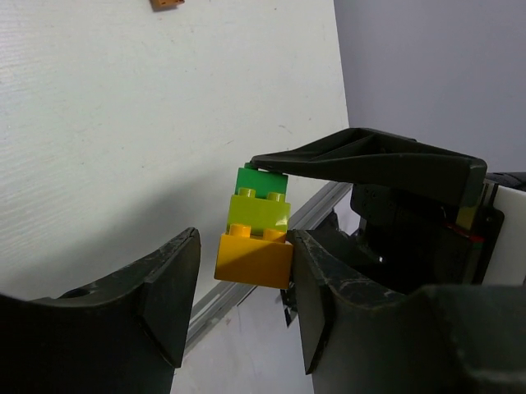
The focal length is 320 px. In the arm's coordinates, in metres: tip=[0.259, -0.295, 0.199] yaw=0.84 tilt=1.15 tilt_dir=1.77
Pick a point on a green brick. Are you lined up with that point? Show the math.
Green brick: pixel (265, 182)
Spot straight below the gripper: (69, 211)
Gap right in the picture ≈ 0.049 m
Gap up in the picture ≈ 0.024 m
Picture right, in the arm's axes = (cos(yaw), sin(yaw)) = (cos(0.84), sin(0.84)) = (0.667, 0.745)
Picture up, in the arm's axes = (-sin(yaw), cos(yaw)) = (-0.745, 0.667)
Move = gap right * picture right + gap up * picture up = 0.049 * (0.667, 0.745) + 0.024 * (-0.745, 0.667) = (0.015, 0.053) m
Goal = tip + move = (0.259, -0.295) + (0.015, 0.053) = (0.274, -0.242) m
Length of the move = sqrt(0.015^2 + 0.053^2) = 0.055 m
Lined up (within 0.02 m)? 0.055 >= 0.02, so no
